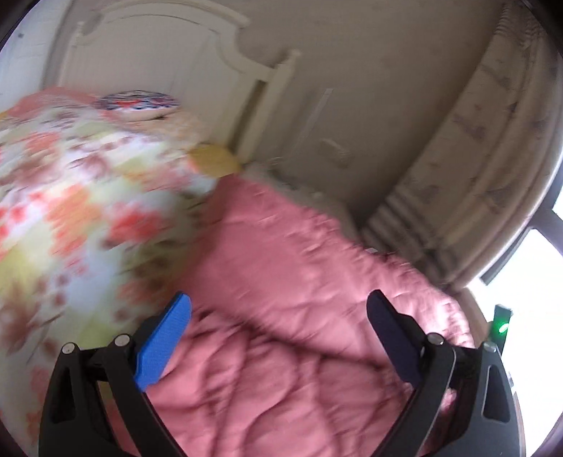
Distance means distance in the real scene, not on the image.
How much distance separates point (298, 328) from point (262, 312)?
0.032m

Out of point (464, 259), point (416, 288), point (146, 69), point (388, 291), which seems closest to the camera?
point (388, 291)

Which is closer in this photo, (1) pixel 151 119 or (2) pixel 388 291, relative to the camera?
(2) pixel 388 291

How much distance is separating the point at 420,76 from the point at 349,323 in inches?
46.47

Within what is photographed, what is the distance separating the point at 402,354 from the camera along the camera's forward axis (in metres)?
0.069

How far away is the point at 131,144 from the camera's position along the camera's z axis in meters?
0.273

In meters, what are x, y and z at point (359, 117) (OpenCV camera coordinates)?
(0.361, -0.516, 0.907)

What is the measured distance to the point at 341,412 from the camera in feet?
0.441

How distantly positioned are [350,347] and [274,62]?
3.423ft

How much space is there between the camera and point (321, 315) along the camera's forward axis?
18.3cm

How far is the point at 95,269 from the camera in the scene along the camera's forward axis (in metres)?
0.153

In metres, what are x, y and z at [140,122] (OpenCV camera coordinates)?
(-0.480, -0.365, 0.591)

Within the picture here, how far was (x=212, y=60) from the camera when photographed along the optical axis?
75.0 cm

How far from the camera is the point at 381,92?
829 mm

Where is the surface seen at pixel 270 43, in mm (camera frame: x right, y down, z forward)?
(-44, -817, 737)

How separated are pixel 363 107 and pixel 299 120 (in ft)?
1.013

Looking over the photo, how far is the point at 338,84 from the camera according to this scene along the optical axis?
832 mm

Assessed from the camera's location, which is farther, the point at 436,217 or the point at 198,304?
the point at 436,217

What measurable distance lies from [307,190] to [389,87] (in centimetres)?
65.5

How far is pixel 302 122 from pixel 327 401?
100.9cm

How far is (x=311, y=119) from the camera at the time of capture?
920 millimetres

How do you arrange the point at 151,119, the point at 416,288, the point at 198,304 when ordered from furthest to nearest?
the point at 151,119
the point at 416,288
the point at 198,304

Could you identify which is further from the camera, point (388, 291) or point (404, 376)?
point (388, 291)
